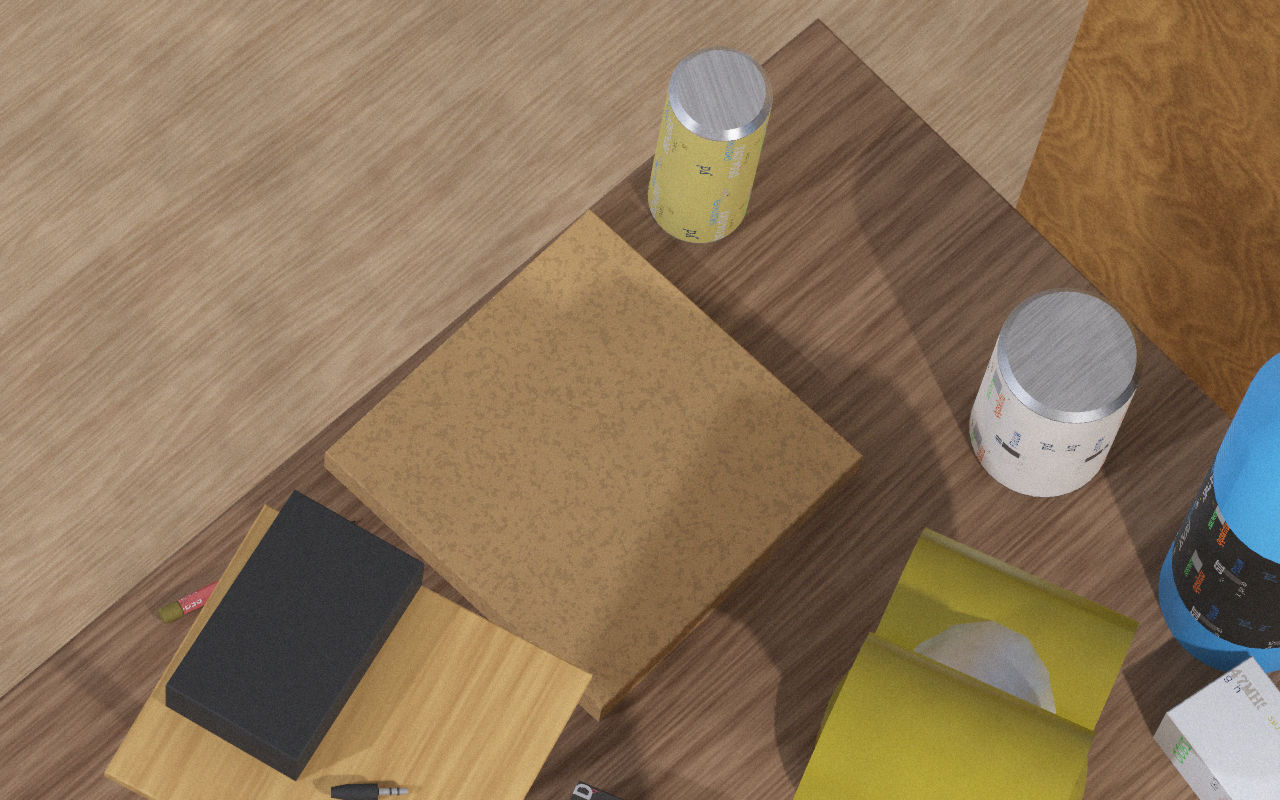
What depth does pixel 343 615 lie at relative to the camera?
239.4cm

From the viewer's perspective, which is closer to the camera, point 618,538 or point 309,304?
point 618,538

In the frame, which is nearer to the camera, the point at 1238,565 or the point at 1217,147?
the point at 1238,565

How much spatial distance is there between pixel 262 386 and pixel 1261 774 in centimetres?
108.3

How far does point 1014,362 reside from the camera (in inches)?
103.92

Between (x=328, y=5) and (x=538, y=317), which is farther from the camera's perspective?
(x=328, y=5)

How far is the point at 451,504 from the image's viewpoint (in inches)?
105.56

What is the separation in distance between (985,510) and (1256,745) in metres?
0.193

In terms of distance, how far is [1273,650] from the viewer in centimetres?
267.1

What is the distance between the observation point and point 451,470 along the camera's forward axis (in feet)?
8.820

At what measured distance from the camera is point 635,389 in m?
2.714

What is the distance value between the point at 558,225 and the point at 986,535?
935mm

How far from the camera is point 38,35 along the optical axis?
362.9 centimetres

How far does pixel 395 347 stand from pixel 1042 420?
99.5 centimetres

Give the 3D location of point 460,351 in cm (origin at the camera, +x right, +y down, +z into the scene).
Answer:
(-9.2, -2.5, 271.4)

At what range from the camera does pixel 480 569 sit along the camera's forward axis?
8.757 feet

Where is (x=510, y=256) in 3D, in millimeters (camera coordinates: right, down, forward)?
(-88, -98, 3595)
